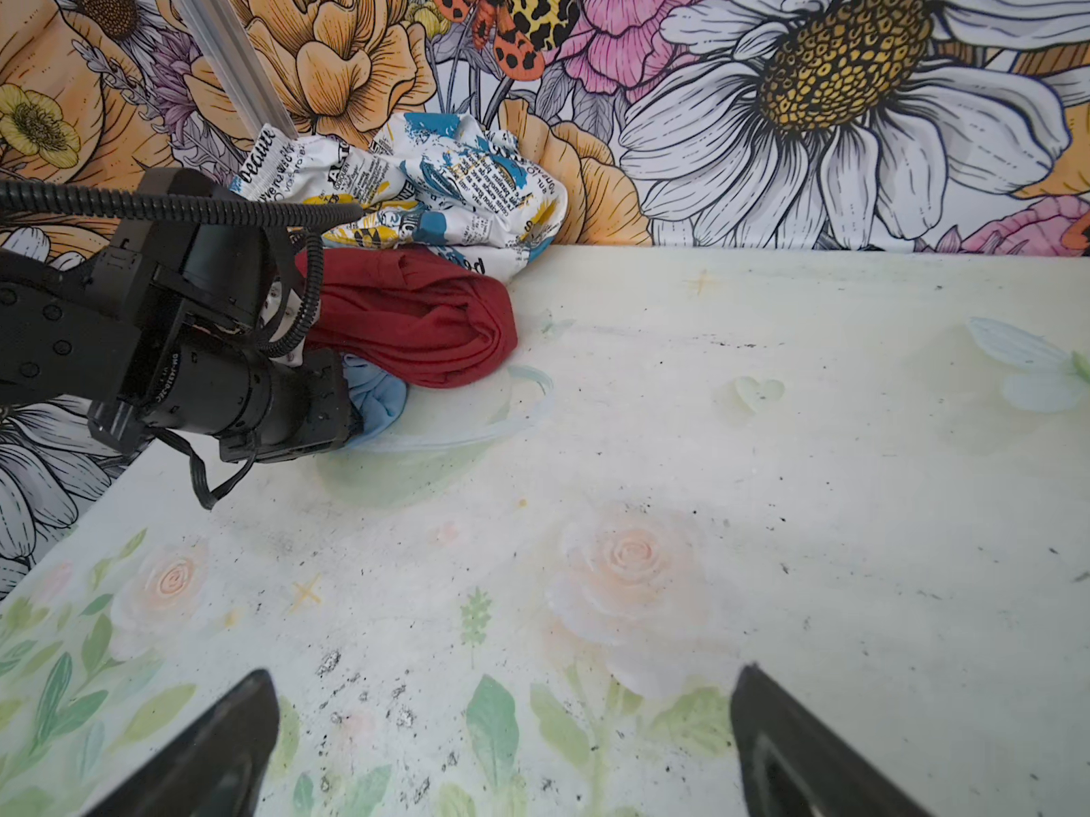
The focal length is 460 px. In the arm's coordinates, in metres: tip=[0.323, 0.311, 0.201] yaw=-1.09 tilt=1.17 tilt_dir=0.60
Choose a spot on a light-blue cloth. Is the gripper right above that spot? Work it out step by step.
Light-blue cloth: pixel (375, 395)
Spot straight below the gripper: (599, 774)
Error right in the image ≈ -0.169 m
Error up in the image ≈ 0.277 m
Image right, in the arm's axes = (cos(yaw), sin(yaw)) = (cos(-1.09), sin(-1.09)) = (0.462, -0.887)
Image up, in the arm's axes = (-sin(yaw), cos(yaw)) = (0.887, 0.462)
Move = error right × image right + error up × image up = -0.169 × (0.462, -0.887) + 0.277 × (0.887, 0.462) = (0.168, 0.278) m
New position = tip + move = (0.323, 0.311) + (0.168, 0.278) = (0.491, 0.589) m
Distance to move = √(0.168² + 0.278²) = 0.325 m
Lined up (within 0.02 m)? 0.325 ≥ 0.02, so no
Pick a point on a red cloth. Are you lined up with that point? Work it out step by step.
Red cloth: pixel (421, 318)
Spot straight below the gripper: (599, 774)
Error right in the image ≈ -0.104 m
Error up in the image ≈ 0.301 m
Image right, in the arm's axes = (cos(yaw), sin(yaw)) = (cos(-1.09), sin(-1.09)) = (0.462, -0.887)
Image up, in the arm's axes = (-sin(yaw), cos(yaw)) = (0.887, 0.462)
Move = error right × image right + error up × image up = -0.104 × (0.462, -0.887) + 0.301 × (0.887, 0.462) = (0.219, 0.231) m
New position = tip + move = (0.323, 0.311) + (0.219, 0.231) = (0.542, 0.542) m
Distance to move = √(0.219² + 0.231²) = 0.318 m
Lined up (within 0.02 m)? 0.318 ≥ 0.02, so no
